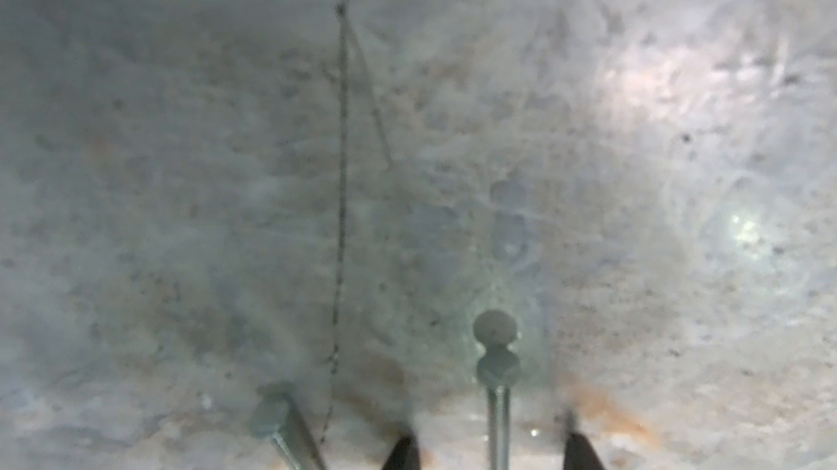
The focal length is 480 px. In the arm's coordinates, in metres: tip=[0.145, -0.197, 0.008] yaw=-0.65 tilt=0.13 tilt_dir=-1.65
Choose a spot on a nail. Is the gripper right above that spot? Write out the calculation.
Nail: pixel (499, 456)
Spot straight below the gripper: (489, 449)
Offset right in the image ~ 0.002 m
Offset up in the image ~ -0.002 m
Image right, in the arm's axes = (cos(yaw), sin(yaw)) = (cos(-0.65), sin(-0.65)) = (0.796, -0.605)
Image up, in the arm's axes = (-sin(yaw), cos(yaw)) = (0.605, 0.796)
Move = offset right * image right + offset up * image up = 0.002 * (0.796, -0.605) + (-0.002) * (0.605, 0.796) = (0.000, -0.003) m
Goal = tip + move = (0.145, -0.197) + (0.000, -0.003) = (0.145, -0.200) m
Distance to move = sqrt(0.000**2 + (-0.003)**2) = 0.003 m
Lined up (within 0.02 m)? 0.003 < 0.02, so yes
